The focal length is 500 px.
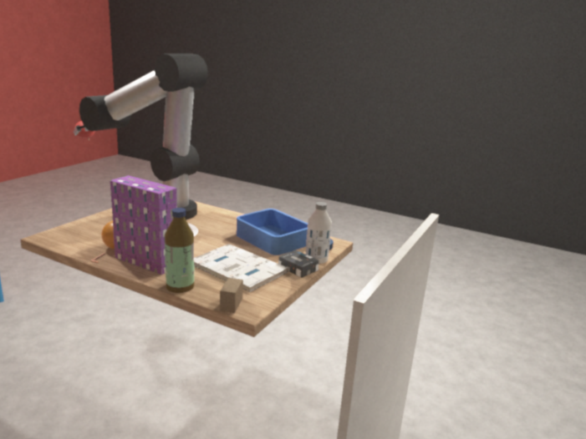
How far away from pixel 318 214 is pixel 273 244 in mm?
157

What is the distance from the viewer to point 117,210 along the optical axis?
125.3 cm

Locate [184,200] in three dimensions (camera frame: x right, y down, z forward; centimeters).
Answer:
(-35.0, -6.0, 160.1)

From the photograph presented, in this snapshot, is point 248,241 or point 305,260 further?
point 248,241

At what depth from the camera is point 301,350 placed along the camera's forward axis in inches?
87.19

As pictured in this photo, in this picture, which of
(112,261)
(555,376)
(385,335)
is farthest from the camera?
(555,376)

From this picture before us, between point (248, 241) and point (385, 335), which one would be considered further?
point (248, 241)

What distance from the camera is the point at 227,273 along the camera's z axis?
1241 mm

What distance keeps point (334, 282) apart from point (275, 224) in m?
1.33

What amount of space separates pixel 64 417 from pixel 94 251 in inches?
30.98

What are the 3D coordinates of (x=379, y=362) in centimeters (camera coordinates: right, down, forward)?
(19.6, 32.4, 112.6)

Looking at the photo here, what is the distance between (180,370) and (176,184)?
2.851 feet

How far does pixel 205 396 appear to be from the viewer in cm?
190.1

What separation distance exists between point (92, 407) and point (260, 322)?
3.571ft

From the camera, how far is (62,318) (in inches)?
91.57

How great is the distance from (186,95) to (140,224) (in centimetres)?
45.2

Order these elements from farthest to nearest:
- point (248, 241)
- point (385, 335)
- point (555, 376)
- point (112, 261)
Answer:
1. point (555, 376)
2. point (248, 241)
3. point (112, 261)
4. point (385, 335)

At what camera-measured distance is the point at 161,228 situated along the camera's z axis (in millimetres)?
1198

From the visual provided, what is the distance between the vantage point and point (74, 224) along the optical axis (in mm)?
1502

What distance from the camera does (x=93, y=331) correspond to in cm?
224.3

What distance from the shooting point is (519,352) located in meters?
2.31

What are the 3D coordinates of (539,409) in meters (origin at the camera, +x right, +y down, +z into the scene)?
(0.963, 0.743, 1.953)
